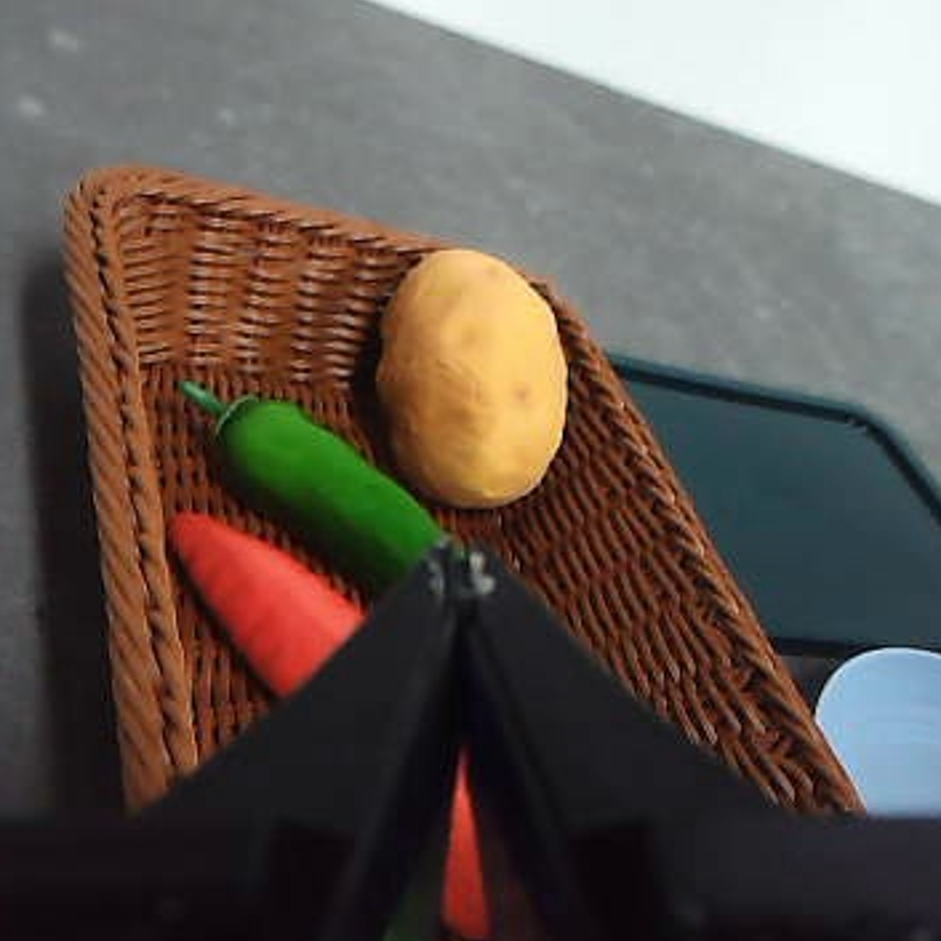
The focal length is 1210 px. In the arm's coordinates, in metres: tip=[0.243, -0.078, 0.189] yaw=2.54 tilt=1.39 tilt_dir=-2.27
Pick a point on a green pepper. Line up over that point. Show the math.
Green pepper: at (294, 470)
Where the gripper would land: below the image
Offset right in the image ≈ 0.015 m
Offset up in the image ≈ 0.183 m
Image right, in the arm's axes = (cos(yaw), sin(yaw)) = (cos(2.54), sin(2.54)) = (-0.824, 0.566)
Image up, in the arm's axes = (-sin(yaw), cos(yaw)) = (-0.566, -0.824)
Move = offset right × image right + offset up × image up = 0.015 × (-0.824, 0.566) + 0.183 × (-0.566, -0.824) = (-0.116, -0.142) m
New position = tip + move = (0.243, -0.078) + (-0.116, -0.142) = (0.127, -0.220) m
Length of the move = √((-0.116)² + (-0.142)²) = 0.183 m
Lined up already (within 0.02 m)? 0.183 ≥ 0.02, so no
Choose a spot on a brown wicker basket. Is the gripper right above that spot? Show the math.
Brown wicker basket: at (230, 286)
Where the gripper would land: below the image
Offset right in the image ≈ -0.019 m
Offset up in the image ≈ 0.264 m
Image right, in the arm's axes = (cos(yaw), sin(yaw)) = (cos(2.54), sin(2.54)) = (-0.824, 0.566)
Image up, in the arm's axes = (-sin(yaw), cos(yaw)) = (-0.566, -0.824)
Move = offset right × image right + offset up × image up = -0.019 × (-0.824, 0.566) + 0.264 × (-0.566, -0.824) = (-0.134, -0.228) m
New position = tip + move = (0.243, -0.078) + (-0.134, -0.228) = (0.109, -0.306) m
Length of the move = √((-0.134)² + (-0.228)²) = 0.264 m
Lined up (within 0.02 m)? 0.264 ≥ 0.02, so no
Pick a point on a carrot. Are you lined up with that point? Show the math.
Carrot: at (283, 617)
Where the gripper would land: below the image
Offset right in the image ≈ 0.021 m
Offset up in the image ≈ 0.128 m
Image right, in the arm's axes = (cos(yaw), sin(yaw)) = (cos(2.54), sin(2.54)) = (-0.824, 0.566)
Image up, in the arm's axes = (-sin(yaw), cos(yaw)) = (-0.566, -0.824)
Move = offset right × image right + offset up × image up = 0.021 × (-0.824, 0.566) + 0.128 × (-0.566, -0.824) = (-0.090, -0.094) m
New position = tip + move = (0.243, -0.078) + (-0.090, -0.094) = (0.153, -0.172) m
Length of the move = √((-0.090)² + (-0.094)²) = 0.130 m
Lined up (within 0.02 m)? 0.130 ≥ 0.02, so no
